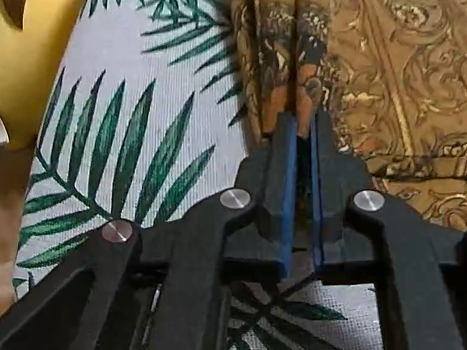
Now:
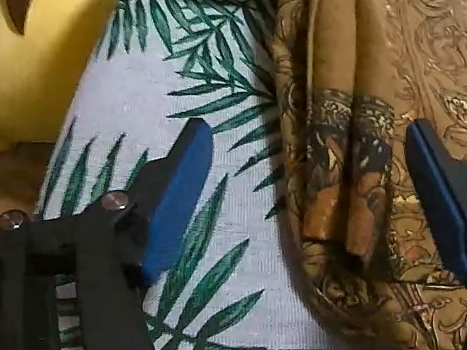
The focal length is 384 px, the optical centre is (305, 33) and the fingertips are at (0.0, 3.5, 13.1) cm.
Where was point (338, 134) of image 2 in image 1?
[285, 39]
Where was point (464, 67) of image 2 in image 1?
out of view
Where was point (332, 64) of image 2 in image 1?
out of view
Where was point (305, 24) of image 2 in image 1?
out of view
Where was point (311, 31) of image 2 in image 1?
out of view
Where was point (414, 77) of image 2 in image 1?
out of view
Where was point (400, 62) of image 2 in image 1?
out of view
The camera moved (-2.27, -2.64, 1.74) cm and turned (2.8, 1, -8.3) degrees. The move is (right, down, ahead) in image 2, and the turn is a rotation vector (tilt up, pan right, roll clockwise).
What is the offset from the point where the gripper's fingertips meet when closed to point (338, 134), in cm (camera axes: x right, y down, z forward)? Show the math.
In image 1: (285, 39)
Lens distortion: small
Without the rotation = (285, 39) rotated by (-2.8, -1, 8.3) degrees = (276, 54)
Shift in y = 54 - 134 = -80 px
Pixels from centre = 54 - 33 = 21 px
Depth = (focal length * move down - pixels from centre * move ahead) / shift = (384 * (-2.64) - 21 * 1.74) / (-80) = (-1013.76 - 36.54) / (-80) = -1050.3 / (-80) = 13.1 cm
Right of the camera = (x - centre x) * depth / focal length = (338 - 305) * 13.1 / 384 = 1.1 cm
Down from the camera = (y - centre y) * depth / focal length = (134 - 33) * 13.1 / 384 = 3.4 cm
Offset = (right, down, depth) - fingertips = (1.1, 3.4, 13.1) - (0.0, 3.5, 13.1) = (1.1, -0.1, 0.0) cm
Between the fingers? yes
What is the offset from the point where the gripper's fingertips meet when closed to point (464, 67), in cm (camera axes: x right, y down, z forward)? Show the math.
In image 1: out of view, so can't triangulate
Depth by eye ~ 17.6 cm
Right of the camera ~ 7.8 cm
Down from the camera ~ 1.7 cm
Offset = (right, down, depth) - fingertips = (7.8, 1.7, 17.6) - (0.0, 3.5, 13.1) = (7.8, -1.8, 4.5) cm
Between the fingers? no
